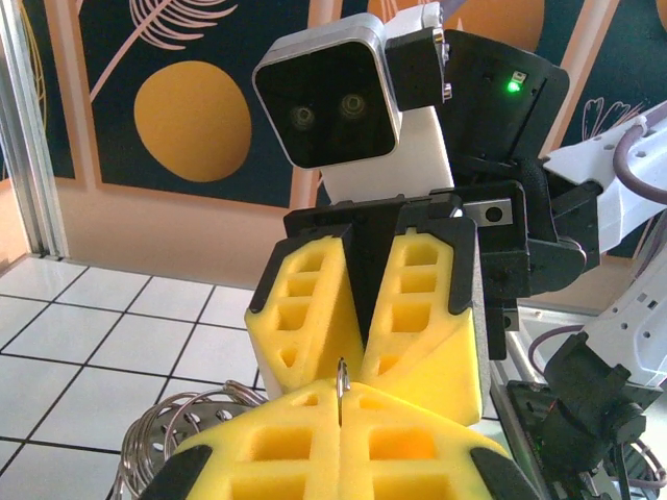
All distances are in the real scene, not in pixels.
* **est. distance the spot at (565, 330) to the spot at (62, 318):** 24.7 inches
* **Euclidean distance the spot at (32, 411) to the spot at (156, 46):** 18.8 inches
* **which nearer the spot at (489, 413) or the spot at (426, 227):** The spot at (426, 227)
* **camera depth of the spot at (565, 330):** 18.5 inches
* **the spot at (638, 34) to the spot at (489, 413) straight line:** 21.0 inches
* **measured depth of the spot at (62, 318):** 21.2 inches
